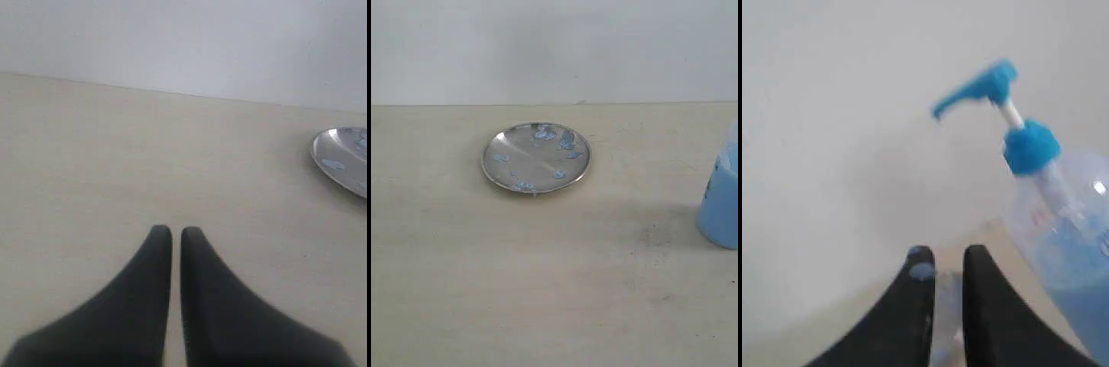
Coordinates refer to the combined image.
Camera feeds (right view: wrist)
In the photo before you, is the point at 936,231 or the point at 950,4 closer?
the point at 950,4

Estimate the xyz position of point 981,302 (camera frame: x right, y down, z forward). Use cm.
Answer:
(1.1, 2.3, 9.0)

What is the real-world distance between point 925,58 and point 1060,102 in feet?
0.65

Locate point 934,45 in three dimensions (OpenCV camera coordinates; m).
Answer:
(0.012, -0.188, 0.605)

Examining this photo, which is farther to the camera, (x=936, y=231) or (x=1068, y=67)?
(x=936, y=231)

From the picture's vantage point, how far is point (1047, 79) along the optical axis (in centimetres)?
60.3

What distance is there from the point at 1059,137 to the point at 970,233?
212 millimetres

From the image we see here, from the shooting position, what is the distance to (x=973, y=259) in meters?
0.11

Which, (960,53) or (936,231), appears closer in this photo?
(960,53)

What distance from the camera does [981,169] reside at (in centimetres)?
68.2

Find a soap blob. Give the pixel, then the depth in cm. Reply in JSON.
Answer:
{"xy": [923, 272], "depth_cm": 10.5}

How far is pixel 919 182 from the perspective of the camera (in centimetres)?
70.3

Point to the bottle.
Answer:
(1103,256)

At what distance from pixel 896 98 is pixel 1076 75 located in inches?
9.93

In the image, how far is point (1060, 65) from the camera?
590mm

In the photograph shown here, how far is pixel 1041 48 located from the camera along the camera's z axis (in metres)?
0.58

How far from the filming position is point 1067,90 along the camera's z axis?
603 mm

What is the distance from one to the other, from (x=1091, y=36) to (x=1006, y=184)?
245mm

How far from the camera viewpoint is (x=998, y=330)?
0.08 meters
